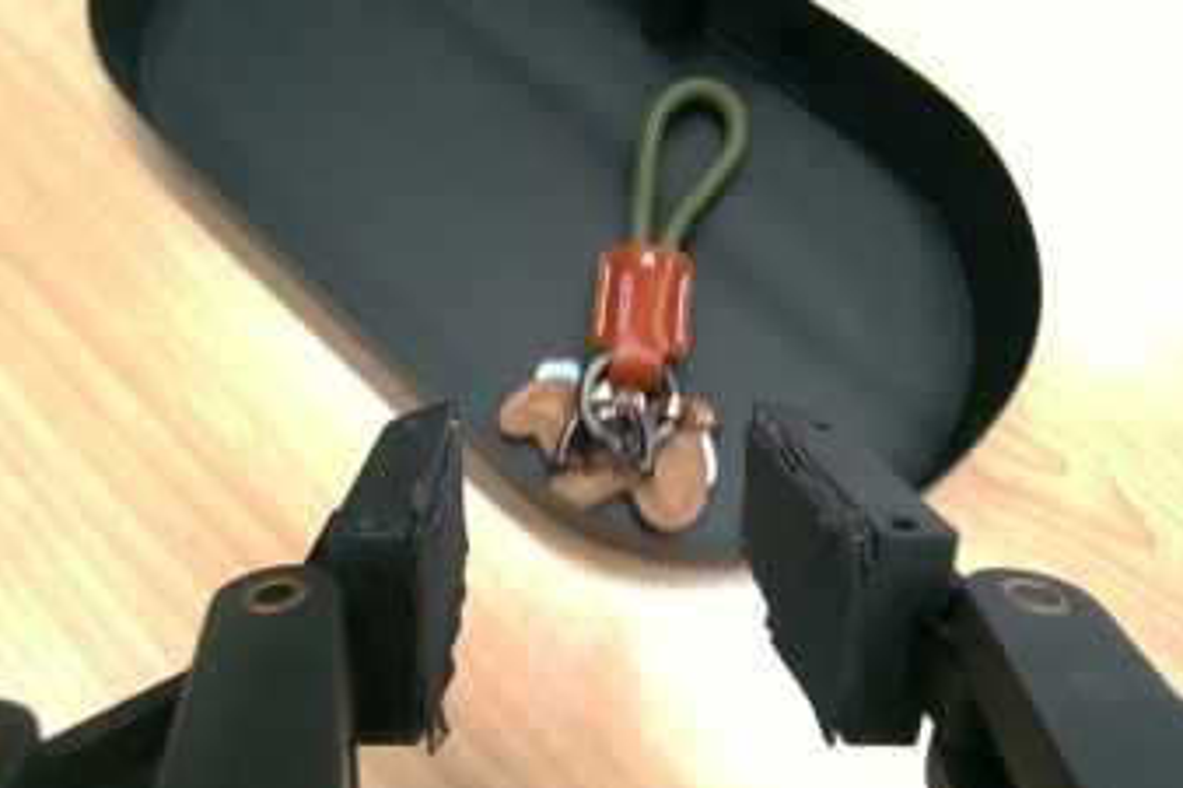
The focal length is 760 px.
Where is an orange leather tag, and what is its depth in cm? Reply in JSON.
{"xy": [642, 288], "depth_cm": 20.3}
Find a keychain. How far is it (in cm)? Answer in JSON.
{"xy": [621, 429], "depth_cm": 19.6}
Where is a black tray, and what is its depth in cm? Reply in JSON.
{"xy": [404, 131], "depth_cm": 24.1}
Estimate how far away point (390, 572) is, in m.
0.073
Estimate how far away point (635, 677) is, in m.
0.184
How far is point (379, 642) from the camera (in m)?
0.075
